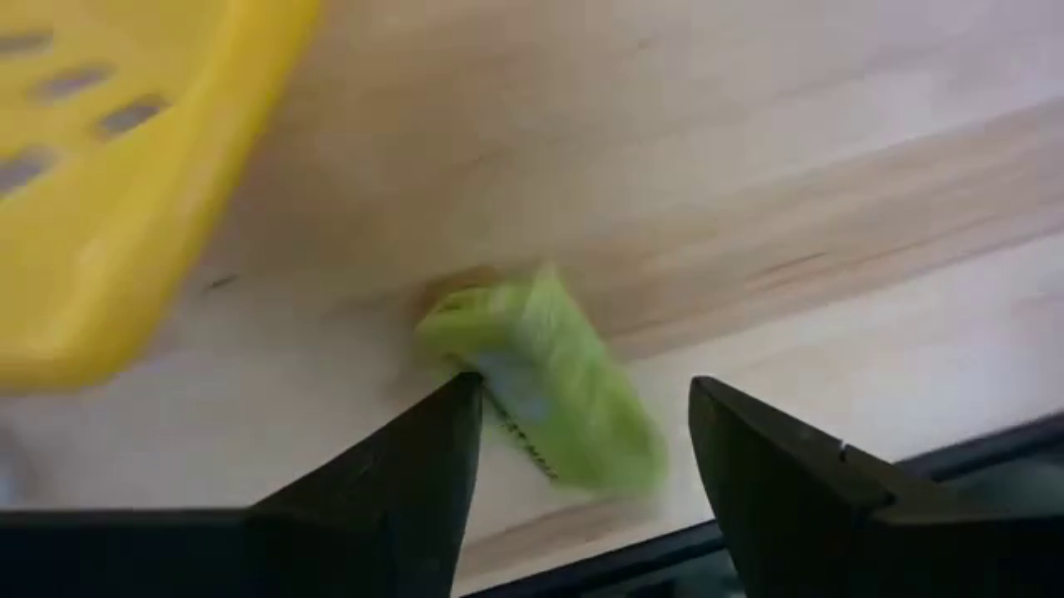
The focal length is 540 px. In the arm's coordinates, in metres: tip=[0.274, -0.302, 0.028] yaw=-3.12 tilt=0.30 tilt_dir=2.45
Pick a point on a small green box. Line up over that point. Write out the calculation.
Small green box: at (541, 399)
Where the gripper would land: (586, 396)
Error right in the picture ≈ -0.009 m
Error up in the picture ≈ -0.001 m
Picture right, in the arm's axes = (cos(yaw), sin(yaw)) = (cos(-3.12), sin(-3.12)) = (-1.000, -0.022)
Picture up, in the arm's axes = (-sin(yaw), cos(yaw)) = (0.022, -1.000)
Move = error right * picture right + error up * picture up = -0.009 * (-1.000, -0.022) + (-0.001) * (0.022, -1.000) = (0.009, 0.001) m
Goal = tip + move = (0.274, -0.302) + (0.009, 0.001) = (0.283, -0.301) m
Length of the move = sqrt(0.009^2 + 0.001^2) = 0.009 m
Lined up before moving (within 0.02 m)? 0.009 < 0.02, so yes
